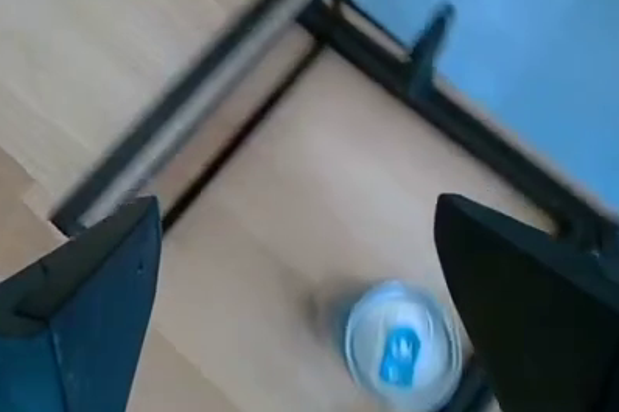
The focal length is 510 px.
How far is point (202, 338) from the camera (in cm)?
34.3
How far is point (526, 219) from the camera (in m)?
0.362
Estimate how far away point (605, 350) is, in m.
0.062
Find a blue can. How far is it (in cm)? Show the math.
Pixel: (403, 358)
Opposite edges: (352, 308), (456, 385)
Apparent size = sqrt((456 - 352)^2 + (385 - 308)^2) = 129 px
True size: about 8.0 cm
Distance from the camera = focal length * true size / apparent size = 510 * 8.0 / 129 = 31.6 cm
